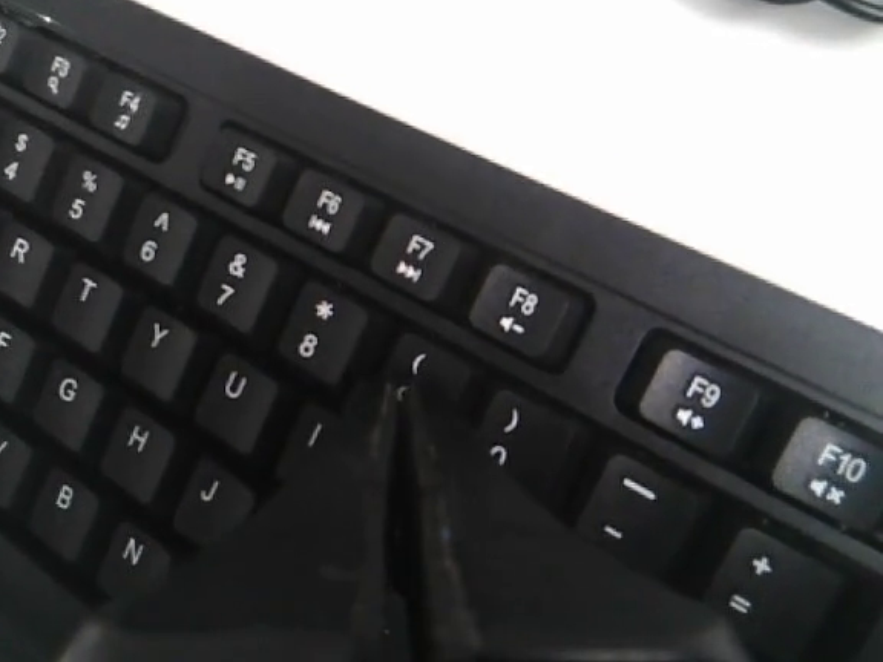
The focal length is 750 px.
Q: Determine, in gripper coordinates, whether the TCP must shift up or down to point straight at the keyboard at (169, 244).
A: Move up.
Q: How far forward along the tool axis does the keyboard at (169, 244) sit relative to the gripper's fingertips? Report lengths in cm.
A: Close to 3.6 centimetres.
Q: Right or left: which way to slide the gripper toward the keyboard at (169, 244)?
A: It's left for the keyboard at (169, 244).
